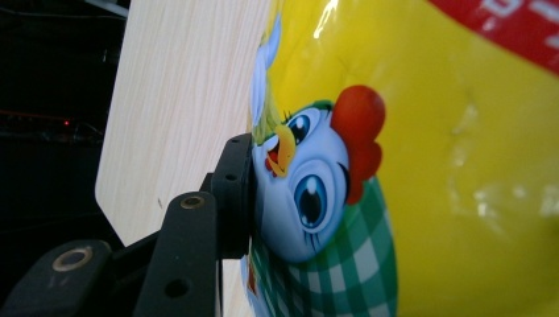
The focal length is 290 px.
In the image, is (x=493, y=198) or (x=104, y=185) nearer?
(x=493, y=198)

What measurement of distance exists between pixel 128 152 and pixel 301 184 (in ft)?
1.39

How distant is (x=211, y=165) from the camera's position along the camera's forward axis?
30.2 cm

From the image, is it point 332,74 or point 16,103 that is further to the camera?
point 16,103

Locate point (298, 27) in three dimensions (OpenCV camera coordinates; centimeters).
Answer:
(0.5, -3.5, 7.5)

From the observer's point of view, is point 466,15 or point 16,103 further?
point 16,103

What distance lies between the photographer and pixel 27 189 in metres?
1.23

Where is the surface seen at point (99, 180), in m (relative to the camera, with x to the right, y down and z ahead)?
(-0.316, 0.038, 0.500)

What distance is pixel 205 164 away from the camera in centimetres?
31.0

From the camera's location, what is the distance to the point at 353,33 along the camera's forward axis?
61 millimetres

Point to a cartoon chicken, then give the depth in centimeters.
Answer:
[310,192], 7.0 centimeters

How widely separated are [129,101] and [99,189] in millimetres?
181

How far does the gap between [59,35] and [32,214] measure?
0.97 m

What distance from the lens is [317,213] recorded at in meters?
0.07

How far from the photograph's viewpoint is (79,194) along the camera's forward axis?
53.01 inches

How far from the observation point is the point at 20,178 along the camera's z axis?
4.052 ft

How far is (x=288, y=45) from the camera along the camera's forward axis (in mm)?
79

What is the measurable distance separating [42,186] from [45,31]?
0.84m
